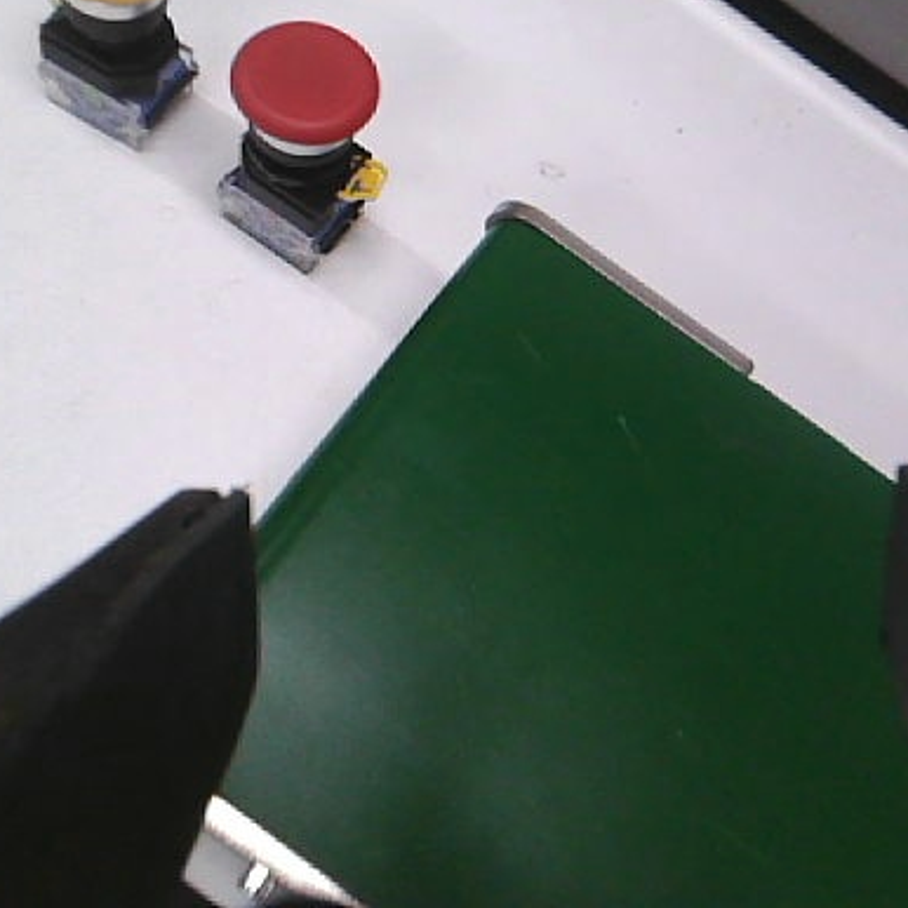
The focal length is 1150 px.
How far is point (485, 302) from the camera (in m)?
0.294
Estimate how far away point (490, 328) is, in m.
0.292
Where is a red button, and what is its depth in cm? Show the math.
Position in the image: (304, 83)
Edge pixels: (231, 82), (377, 82)
Size in the image = 377 - 231 = 146 px
Real size ≈ 3.7 cm
Depth = focal length * real size / size in the image = 1150 * 3.7 / 146 = 29.1 cm
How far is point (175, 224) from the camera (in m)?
0.352
